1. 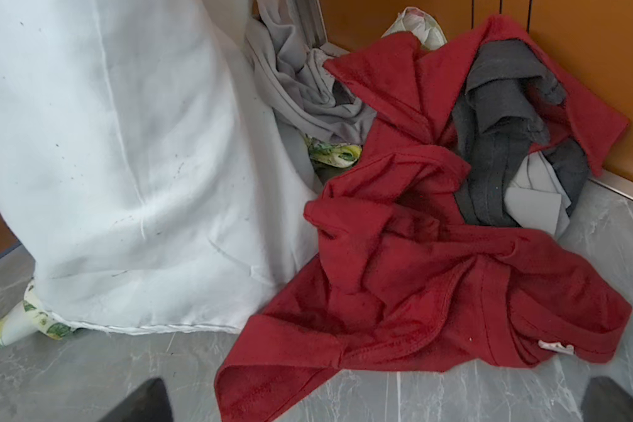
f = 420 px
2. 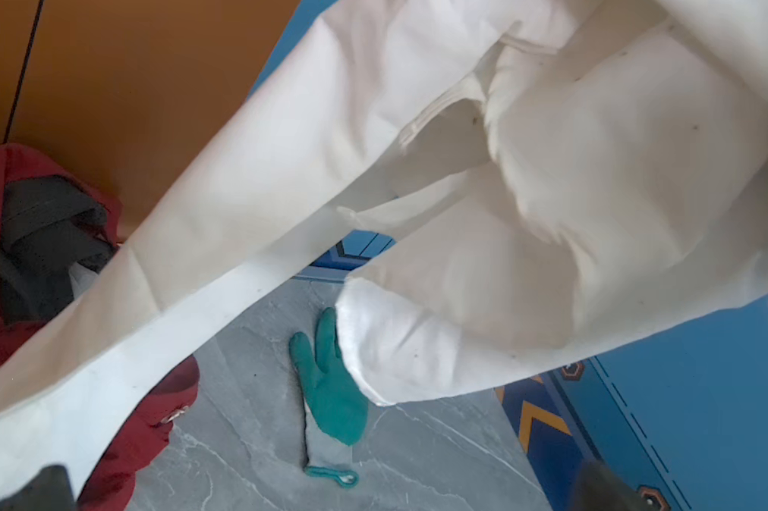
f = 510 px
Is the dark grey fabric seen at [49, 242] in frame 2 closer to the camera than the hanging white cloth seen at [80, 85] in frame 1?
no
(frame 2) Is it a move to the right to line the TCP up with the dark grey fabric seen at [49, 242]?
no
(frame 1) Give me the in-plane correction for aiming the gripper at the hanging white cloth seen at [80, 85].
left: 16 centimeters, up: 1 centimeter
